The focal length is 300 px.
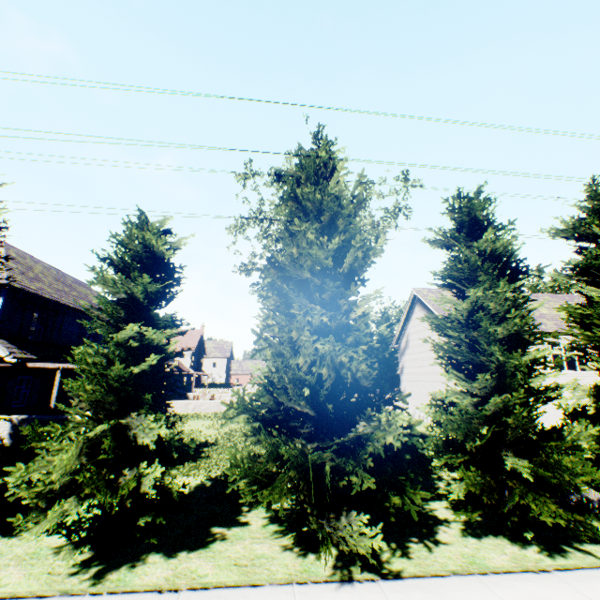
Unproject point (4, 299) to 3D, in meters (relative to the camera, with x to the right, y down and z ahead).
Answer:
(-14.56, -0.02, 14.77)

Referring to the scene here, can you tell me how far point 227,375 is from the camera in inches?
2825

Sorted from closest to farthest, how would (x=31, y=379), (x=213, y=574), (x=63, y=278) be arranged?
(x=213, y=574)
(x=31, y=379)
(x=63, y=278)

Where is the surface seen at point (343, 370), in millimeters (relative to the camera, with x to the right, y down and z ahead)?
(1093, 1775, 7523)

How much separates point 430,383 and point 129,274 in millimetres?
22456

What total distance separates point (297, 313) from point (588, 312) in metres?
9.82

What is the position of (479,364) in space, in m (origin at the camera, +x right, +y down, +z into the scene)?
(5.59, 2.00, 9.34)

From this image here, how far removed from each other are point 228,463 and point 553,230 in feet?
54.0

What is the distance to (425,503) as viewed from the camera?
10320 millimetres

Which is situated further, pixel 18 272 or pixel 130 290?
pixel 18 272

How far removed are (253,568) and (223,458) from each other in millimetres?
6968

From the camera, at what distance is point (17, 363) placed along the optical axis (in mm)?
14336

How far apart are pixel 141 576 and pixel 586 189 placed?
17300mm

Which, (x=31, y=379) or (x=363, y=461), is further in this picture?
(x=31, y=379)

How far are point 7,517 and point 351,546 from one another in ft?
32.3

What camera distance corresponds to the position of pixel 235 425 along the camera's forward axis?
61.1 ft

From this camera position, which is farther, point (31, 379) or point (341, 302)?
point (31, 379)

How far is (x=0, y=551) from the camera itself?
287 inches

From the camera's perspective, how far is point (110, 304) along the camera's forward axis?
26.6ft

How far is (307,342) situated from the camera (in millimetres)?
7570

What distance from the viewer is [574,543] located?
8062mm

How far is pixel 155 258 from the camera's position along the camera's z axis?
8758mm

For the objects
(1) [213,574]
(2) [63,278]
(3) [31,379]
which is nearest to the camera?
(1) [213,574]
